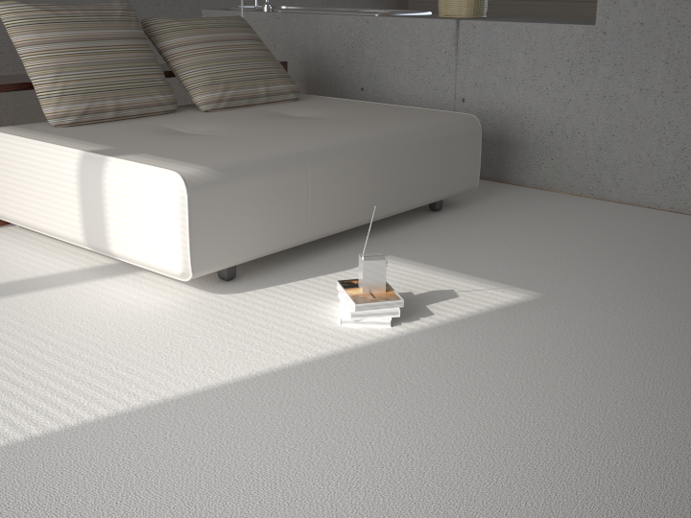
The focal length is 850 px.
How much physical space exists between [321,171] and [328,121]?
30.8 inches

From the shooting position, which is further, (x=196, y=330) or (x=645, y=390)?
(x=196, y=330)

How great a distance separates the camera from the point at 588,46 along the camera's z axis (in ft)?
16.0

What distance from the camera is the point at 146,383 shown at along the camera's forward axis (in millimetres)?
2694

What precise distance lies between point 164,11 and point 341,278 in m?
4.99

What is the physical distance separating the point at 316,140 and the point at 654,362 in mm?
1822

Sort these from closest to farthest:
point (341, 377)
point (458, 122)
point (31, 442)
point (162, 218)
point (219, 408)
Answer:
1. point (31, 442)
2. point (219, 408)
3. point (341, 377)
4. point (162, 218)
5. point (458, 122)

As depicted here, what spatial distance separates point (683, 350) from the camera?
2.95 metres

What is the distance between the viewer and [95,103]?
14.0ft

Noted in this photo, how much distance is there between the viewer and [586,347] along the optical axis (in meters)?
2.97

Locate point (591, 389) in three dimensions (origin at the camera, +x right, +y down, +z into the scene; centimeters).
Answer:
(77, 41, 266)

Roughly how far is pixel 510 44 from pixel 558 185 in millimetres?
925

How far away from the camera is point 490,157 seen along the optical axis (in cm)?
548

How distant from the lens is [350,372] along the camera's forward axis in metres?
2.77

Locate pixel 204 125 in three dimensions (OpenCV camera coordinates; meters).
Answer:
(-0.72, -0.69, 4.34)

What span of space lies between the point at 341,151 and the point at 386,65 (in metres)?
2.17

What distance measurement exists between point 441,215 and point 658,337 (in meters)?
1.79

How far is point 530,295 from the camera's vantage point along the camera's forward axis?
11.4ft

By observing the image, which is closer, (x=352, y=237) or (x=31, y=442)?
(x=31, y=442)

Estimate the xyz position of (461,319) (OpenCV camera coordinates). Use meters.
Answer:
(0.44, 0.23, 3.21)

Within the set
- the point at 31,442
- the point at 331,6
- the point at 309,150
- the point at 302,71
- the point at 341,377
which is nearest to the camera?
the point at 31,442

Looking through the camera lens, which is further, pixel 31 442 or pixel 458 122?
pixel 458 122

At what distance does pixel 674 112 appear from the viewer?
4650 mm
